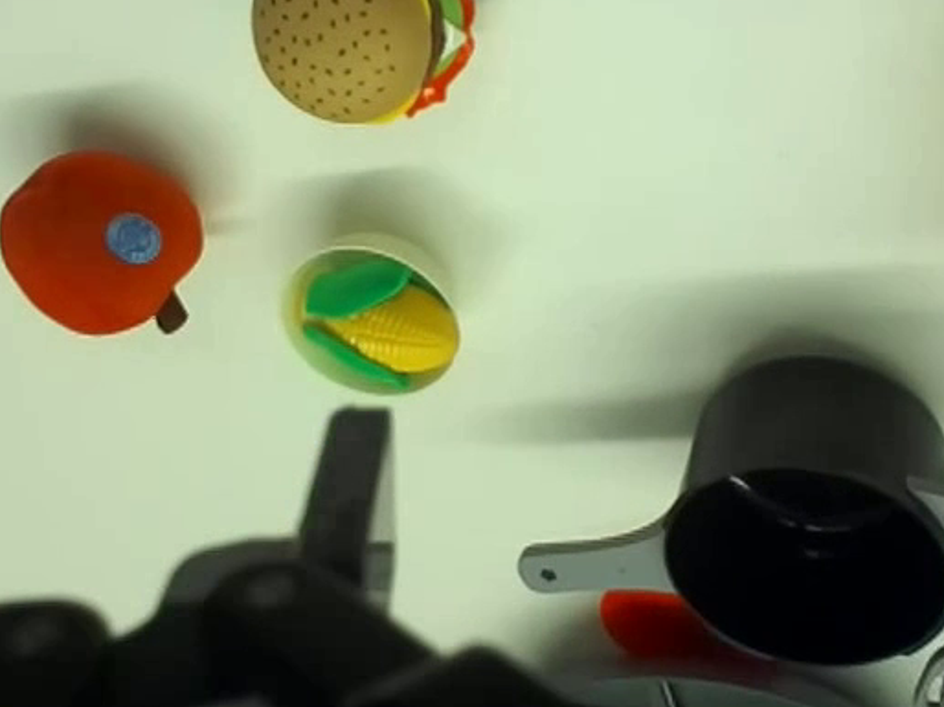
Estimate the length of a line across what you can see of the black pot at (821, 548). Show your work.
Real size ~ 11.9 cm
Opposite edges: (690, 452), (864, 661)
Apparent size = sqrt((864 - 690)**2 + (661 - 452)**2) = 272 px
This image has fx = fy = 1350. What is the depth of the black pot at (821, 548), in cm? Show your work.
Depth = focal length * real size / apparent size = 1350 * 11.9 / 272 = 59.1 cm
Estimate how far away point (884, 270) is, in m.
0.552
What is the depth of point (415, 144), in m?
0.569
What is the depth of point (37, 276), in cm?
57.0
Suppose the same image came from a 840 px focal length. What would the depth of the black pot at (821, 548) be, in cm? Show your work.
Depth = focal length * real size / apparent size = 840 * 11.9 / 272 = 36.8 cm
